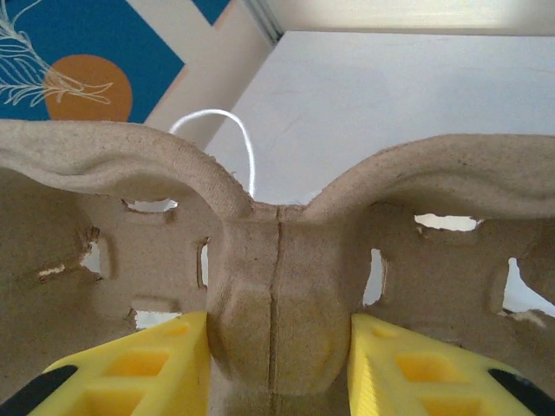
Between the spot at pixel [523, 152] and the spot at pixel [122, 14], how much farther out is the latter? Roughly is fine. Tell me briefly. The spot at pixel [122, 14] sits 0.56m further back.
How far does the camera sit from the spot at pixel [63, 283]? Roughly is fine. Tell me briefly. Depth: 0.12m.
Please identify which of the spot at pixel [44, 70] and the spot at pixel [153, 263] is nearest the camera. Tell me briefly. The spot at pixel [153, 263] is in front.
Now find how far the spot at pixel [130, 264] is from the spot at pixel [426, 263]. Roughly is fine. Tell me briefly. It comes to 0.10m.
I'd like to know the distance between the spot at pixel [122, 14] and the spot at pixel [153, 263]. Roughly is fine. Tell me briefly. It's about 0.68m.
Any idea how far the spot at pixel [523, 152] is from the spot at pixel [44, 70]? Roughly is fine. Tell me briefly. Around 0.71m, point to point.
